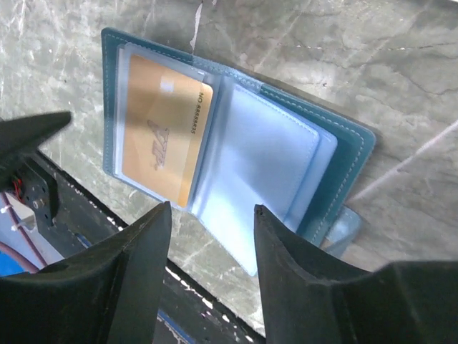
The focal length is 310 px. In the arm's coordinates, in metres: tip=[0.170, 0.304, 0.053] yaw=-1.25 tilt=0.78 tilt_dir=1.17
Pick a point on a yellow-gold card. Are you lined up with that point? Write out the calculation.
Yellow-gold card: at (169, 98)
Where the gripper would land if lowered straight down: (243, 189)
Gap right in the picture ≈ -0.044 m
Gap up in the picture ≈ 0.045 m
Picture right, in the arm's axes = (cos(yaw), sin(yaw)) = (cos(-1.25), sin(-1.25)) = (0.315, -0.949)
Picture up, in the arm's axes = (-sin(yaw), cos(yaw)) = (0.949, 0.315)
Move = gap right · picture right + gap up · picture up = -0.044 · (0.315, -0.949) + 0.045 · (0.949, 0.315) = (0.029, 0.056) m
Target = tip + move = (0.170, 0.304) + (0.029, 0.056) = (0.199, 0.360) m
Length of the move = √(0.029² + 0.056²) = 0.063 m
Lined up (within 0.02 m)? 0.063 ≥ 0.02, so no
